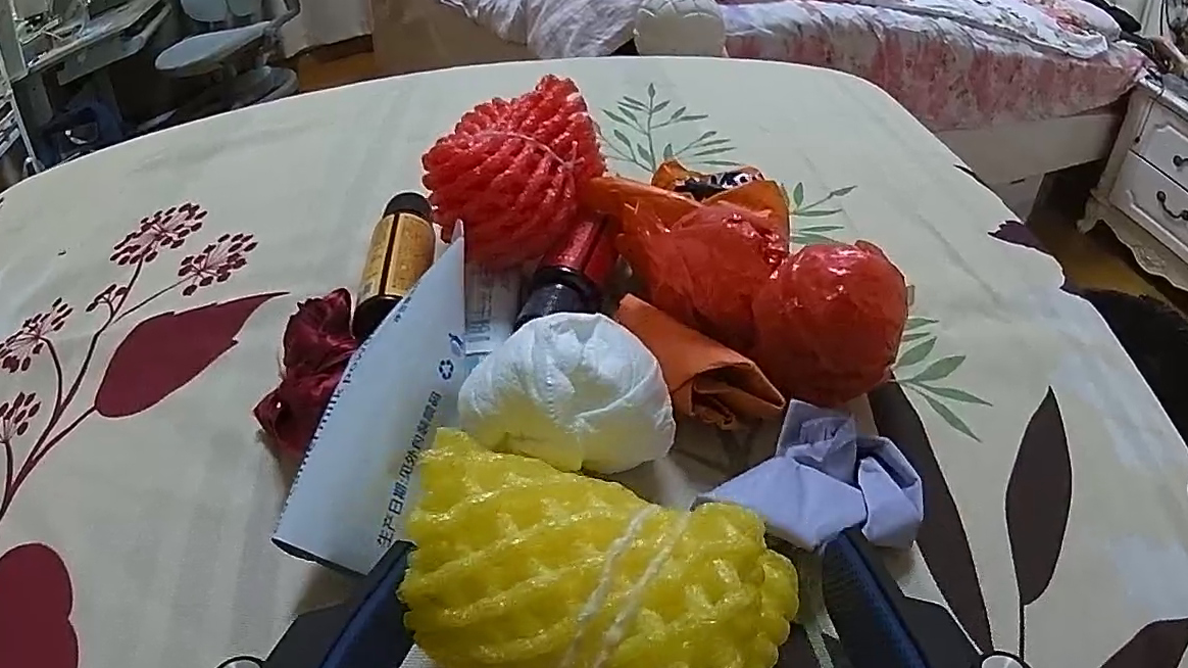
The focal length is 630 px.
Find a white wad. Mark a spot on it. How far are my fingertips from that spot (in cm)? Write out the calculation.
Where the fingertips would meet: at (618, 547), depth ≈ 13.1 cm
White wad: at (566, 403), depth ≈ 12.4 cm
Ahead = object depth - fingertip depth = 12.4 - 13.1 = -0.7 cm
Right of the fingertips ≈ -1.0 cm
Down from the fingertips ≈ -3.1 cm
Distance = √(ahead² + right² + down²) = √((-0.7)² + (-1.0)² + (-3.1)²) = 3.3 cm
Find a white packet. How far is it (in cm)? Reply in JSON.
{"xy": [403, 434], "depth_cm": 13.3}
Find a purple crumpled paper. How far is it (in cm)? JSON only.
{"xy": [832, 485], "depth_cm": 13.8}
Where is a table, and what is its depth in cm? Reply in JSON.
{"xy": [192, 515], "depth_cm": 14.4}
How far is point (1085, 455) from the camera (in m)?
0.17
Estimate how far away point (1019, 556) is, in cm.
14.5
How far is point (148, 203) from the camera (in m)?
0.27
